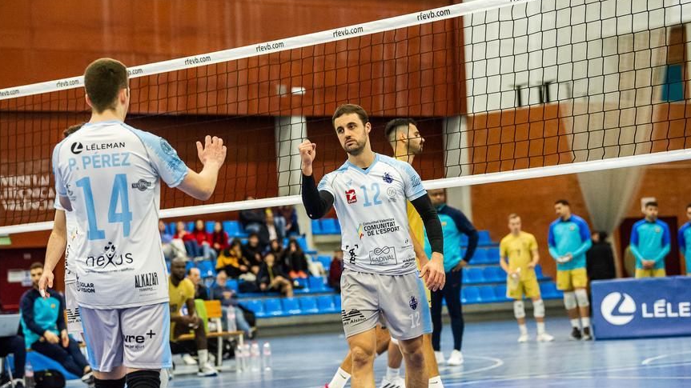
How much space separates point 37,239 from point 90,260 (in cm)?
1806

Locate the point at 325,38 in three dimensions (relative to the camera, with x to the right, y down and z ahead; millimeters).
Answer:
(-187, -1458, 8538)

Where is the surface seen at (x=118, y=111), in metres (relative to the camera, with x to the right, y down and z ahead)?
(-1.15, -0.42, 4.61)

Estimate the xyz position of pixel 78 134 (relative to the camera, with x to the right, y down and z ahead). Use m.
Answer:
(-1.34, -0.30, 4.58)

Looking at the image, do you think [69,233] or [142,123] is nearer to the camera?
[69,233]

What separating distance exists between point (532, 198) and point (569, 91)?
14.3 ft

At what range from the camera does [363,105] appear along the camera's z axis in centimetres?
2240

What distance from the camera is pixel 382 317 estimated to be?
6251mm

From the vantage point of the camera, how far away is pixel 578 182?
25.1 metres

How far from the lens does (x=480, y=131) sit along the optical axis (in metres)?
23.9

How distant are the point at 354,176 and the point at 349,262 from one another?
60 centimetres

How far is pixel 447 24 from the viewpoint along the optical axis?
71.5 ft

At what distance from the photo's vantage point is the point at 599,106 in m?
21.6

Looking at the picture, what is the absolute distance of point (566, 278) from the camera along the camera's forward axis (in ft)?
50.9

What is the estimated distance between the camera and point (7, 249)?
21.3m

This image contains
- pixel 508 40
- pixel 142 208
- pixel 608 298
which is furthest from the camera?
pixel 508 40

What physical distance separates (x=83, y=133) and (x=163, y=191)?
50.8ft

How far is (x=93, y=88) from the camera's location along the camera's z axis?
14.8ft

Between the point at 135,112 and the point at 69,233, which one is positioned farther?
the point at 135,112

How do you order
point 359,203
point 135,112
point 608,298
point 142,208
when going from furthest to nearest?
point 135,112, point 608,298, point 359,203, point 142,208

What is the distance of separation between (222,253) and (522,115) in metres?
9.66

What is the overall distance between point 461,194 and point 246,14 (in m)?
8.31

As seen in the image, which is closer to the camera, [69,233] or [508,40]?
[69,233]
